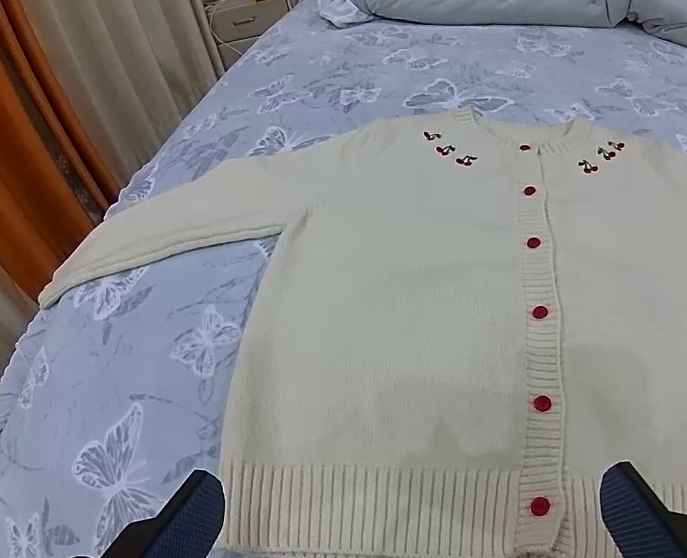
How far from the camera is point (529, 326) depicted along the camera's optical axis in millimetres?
344

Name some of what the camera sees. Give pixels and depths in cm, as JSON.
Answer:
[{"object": "small nightstand", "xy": [240, 20], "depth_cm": 170.9}]

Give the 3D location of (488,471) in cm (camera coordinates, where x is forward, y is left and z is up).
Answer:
(28.2, -9.6, -12.9)

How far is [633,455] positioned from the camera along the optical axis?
0.835ft

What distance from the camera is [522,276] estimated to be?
384 millimetres

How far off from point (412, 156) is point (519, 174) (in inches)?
5.11

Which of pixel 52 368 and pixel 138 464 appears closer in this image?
pixel 138 464

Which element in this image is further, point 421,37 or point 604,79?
point 421,37

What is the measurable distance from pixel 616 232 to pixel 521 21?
0.714 meters

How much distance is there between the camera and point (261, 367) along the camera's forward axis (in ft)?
1.243

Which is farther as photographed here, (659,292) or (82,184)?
(82,184)

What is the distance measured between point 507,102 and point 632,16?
584 millimetres

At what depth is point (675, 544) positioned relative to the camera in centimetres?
6.0

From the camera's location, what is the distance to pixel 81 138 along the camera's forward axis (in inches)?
44.12

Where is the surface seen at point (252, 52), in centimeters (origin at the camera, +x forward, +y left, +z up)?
(98.0, 22.4, 52.8)

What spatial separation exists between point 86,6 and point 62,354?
123.8cm

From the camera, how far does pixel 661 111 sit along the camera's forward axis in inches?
22.01

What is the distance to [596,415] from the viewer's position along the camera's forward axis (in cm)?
28.1
